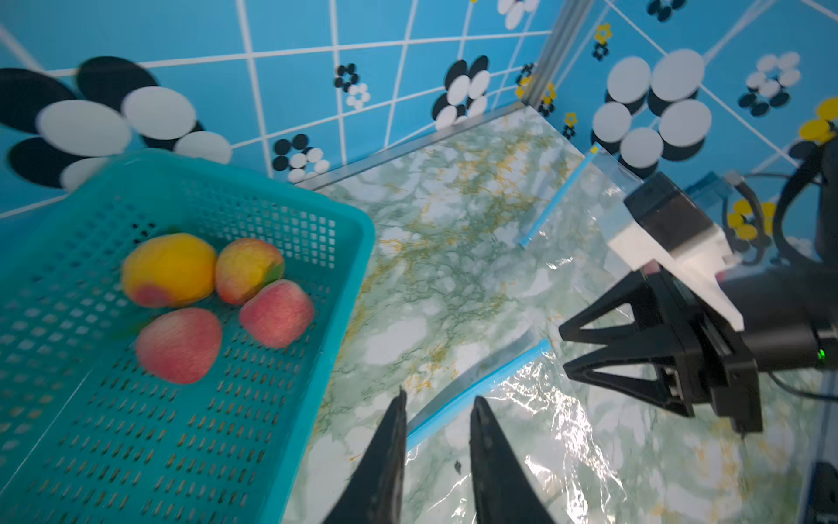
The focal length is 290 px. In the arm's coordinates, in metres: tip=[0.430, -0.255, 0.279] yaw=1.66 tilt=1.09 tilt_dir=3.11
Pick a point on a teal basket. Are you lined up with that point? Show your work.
Teal basket: at (120, 446)
Spot straight below the gripper: (376, 446)
Offset right in the picture ≈ -0.232 m
Offset up in the picture ≈ 0.001 m
Picture right, in the arm's axes = (cos(yaw), sin(yaw)) = (cos(1.66), sin(1.66)) = (-0.089, 0.996)
Picture up, in the arm's axes = (-sin(yaw), cos(yaw)) = (-0.996, -0.089)
Move = offset right × picture right + offset up × picture up = -0.232 × (-0.089, 0.996) + 0.001 × (-0.996, -0.089) = (0.020, -0.231) m
Goal = tip + move = (0.430, -0.255) + (0.020, -0.231) = (0.450, -0.486) m
Distance to move = √(0.020² + (-0.231)²) = 0.232 m
Lined up (within 0.02 m)? 0.232 ≥ 0.02, so no
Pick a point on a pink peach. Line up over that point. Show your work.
Pink peach: at (277, 315)
Spot straight below the gripper: (376, 446)
Offset right in the picture ≈ -0.112 m
Offset up in the picture ≈ 0.101 m
Picture right, in the arm's axes = (cos(yaw), sin(yaw)) = (cos(1.66), sin(1.66)) = (-0.089, 0.996)
Picture up, in the arm's axes = (-sin(yaw), cos(yaw)) = (-0.996, -0.089)
Move = offset right × picture right + offset up × picture up = -0.112 × (-0.089, 0.996) + 0.101 × (-0.996, -0.089) = (-0.091, -0.121) m
Goal = tip + move = (0.430, -0.255) + (-0.091, -0.121) = (0.339, -0.376) m
Distance to move = √((-0.091)² + (-0.121)²) = 0.151 m
Lined up already (within 0.02 m)? 0.151 ≥ 0.02, so no
